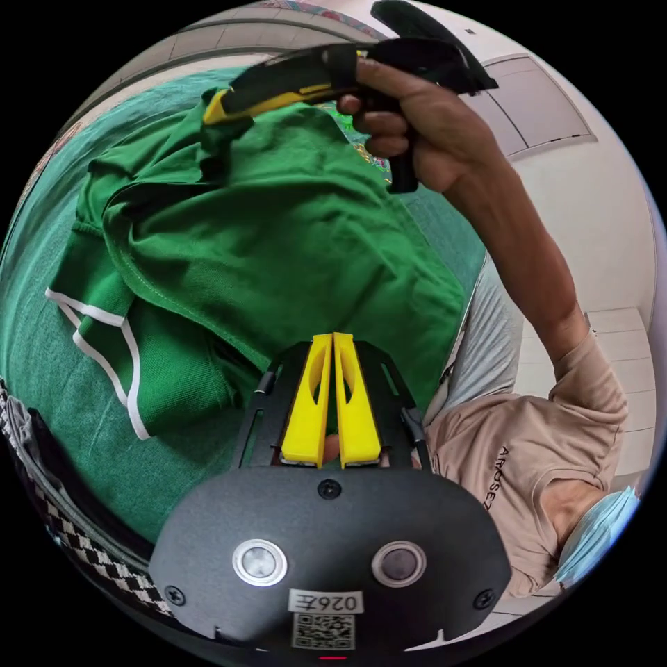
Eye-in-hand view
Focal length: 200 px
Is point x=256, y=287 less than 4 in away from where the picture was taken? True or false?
False

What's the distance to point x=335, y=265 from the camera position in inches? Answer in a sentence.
Its depth is about 10.4 in.

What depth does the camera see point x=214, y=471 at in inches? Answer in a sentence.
Its depth is about 7.4 in.

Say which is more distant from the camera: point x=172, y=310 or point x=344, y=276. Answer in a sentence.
Point x=344, y=276, it's more distant.

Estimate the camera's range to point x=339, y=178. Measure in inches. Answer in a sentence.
The depth is 10.9 in.

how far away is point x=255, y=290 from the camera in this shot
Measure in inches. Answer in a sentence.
I'd estimate 8.3 in.

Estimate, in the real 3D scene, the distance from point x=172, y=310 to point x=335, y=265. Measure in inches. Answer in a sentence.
That's roughly 8.3 in.

